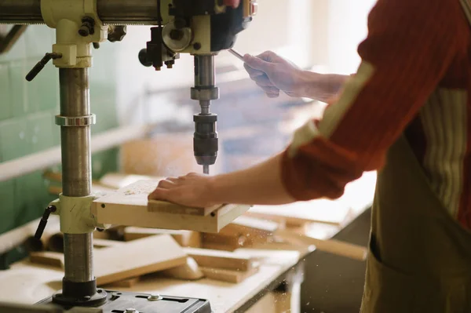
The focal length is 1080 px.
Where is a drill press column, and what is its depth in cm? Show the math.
Position in the image: (76, 175)
Edges: (73, 68), (79, 296)
Apparent span = √((79 − 73)² + (296 − 68)²) = 228 px
True span ≈ 56.0 cm
Depth = focal length × true span ÷ apparent span = 1080 × 56.0 ÷ 228 = 265.3 cm
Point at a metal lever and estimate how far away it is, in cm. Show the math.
Position in the image: (41, 65)
Edges: (26, 78), (61, 53)
Apparent span = √((61 − 26)² + (78 − 53)²) = 43 px
True span ≈ 10.5 cm
Depth = focal length × true span ÷ apparent span = 1080 × 10.5 ÷ 43 = 263.7 cm
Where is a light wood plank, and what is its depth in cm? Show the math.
Position in the image: (140, 216)
Edges: (93, 204), (244, 212)
Apparent span = √((244 − 93)² + (212 − 204)²) = 151 px
True span ≈ 35.2 cm
Depth = focal length × true span ÷ apparent span = 1080 × 35.2 ÷ 151 = 251.8 cm
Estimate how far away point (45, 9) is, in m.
2.580
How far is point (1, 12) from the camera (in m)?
2.601
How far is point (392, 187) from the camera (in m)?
2.356
